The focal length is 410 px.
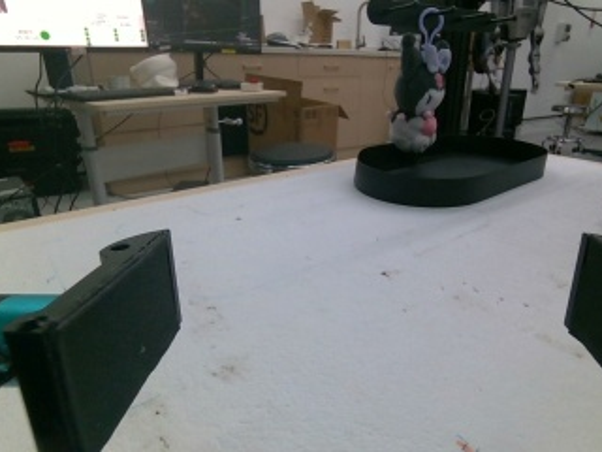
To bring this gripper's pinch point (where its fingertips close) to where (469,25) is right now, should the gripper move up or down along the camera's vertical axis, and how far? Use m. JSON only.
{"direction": "up", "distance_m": 0.260}

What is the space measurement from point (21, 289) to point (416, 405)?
248 mm

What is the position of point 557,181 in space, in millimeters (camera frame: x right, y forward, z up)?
(326, 493, 56)

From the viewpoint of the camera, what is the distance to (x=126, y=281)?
0.244ft

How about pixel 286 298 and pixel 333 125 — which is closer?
pixel 286 298

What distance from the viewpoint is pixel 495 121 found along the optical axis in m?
3.560

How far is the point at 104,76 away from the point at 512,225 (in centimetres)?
191.8

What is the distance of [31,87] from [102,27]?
1.326 meters

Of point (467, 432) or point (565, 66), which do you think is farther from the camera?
point (565, 66)

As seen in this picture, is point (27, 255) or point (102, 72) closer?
point (27, 255)

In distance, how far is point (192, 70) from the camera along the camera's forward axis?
2064mm

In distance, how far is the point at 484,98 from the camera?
3.599 metres

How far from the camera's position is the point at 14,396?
18.4cm

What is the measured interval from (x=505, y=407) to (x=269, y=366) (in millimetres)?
106

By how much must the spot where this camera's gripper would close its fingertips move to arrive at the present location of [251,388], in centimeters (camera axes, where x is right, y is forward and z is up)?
(-4.0, 7.1, -6.5)

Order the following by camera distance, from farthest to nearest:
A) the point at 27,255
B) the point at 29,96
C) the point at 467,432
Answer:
the point at 29,96
the point at 27,255
the point at 467,432

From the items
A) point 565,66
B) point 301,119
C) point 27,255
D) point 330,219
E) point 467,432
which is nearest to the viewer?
point 467,432

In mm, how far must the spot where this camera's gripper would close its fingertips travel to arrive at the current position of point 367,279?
164

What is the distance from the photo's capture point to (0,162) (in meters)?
2.294

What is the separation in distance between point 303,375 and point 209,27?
1945 mm

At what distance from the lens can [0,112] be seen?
225.6 centimetres

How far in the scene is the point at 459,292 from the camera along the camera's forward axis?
0.833ft

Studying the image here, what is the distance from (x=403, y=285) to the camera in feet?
0.865

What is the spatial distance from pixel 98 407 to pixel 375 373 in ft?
0.482

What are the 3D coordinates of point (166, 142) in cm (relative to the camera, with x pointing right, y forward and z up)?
(-61.6, 193.5, 38.7)

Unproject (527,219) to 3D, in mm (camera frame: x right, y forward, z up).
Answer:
(215, 371, 6)

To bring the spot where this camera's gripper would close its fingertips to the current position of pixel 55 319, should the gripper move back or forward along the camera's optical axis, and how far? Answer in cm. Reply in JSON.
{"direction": "back", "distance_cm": 5.4}
